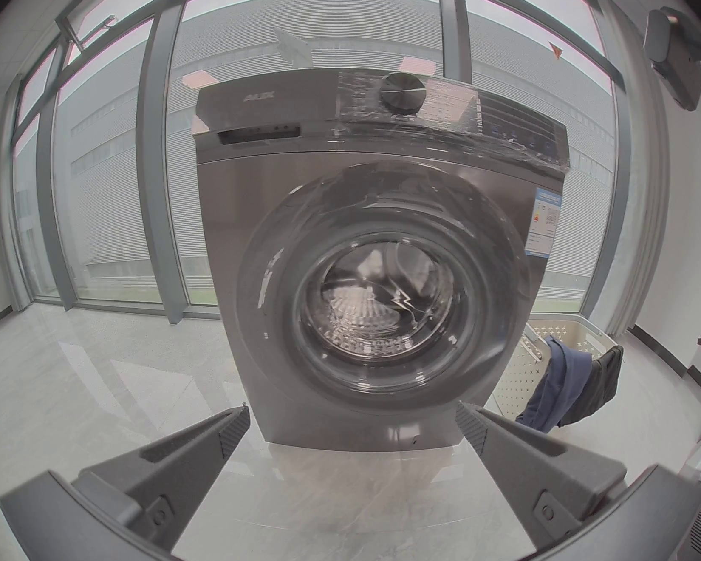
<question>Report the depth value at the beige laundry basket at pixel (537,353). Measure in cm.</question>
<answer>That's 50.8 cm.</answer>
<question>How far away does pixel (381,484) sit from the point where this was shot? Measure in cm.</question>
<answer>44.1 cm, roughly.</answer>
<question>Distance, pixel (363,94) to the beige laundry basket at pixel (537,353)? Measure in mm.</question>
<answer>About 743 mm, straight-line.</answer>
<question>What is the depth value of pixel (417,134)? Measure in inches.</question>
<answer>9.7 in.</answer>
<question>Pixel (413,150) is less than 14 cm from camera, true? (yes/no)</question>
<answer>No</answer>
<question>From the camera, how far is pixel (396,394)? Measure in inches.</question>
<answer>Estimated at 16.7 in.</answer>
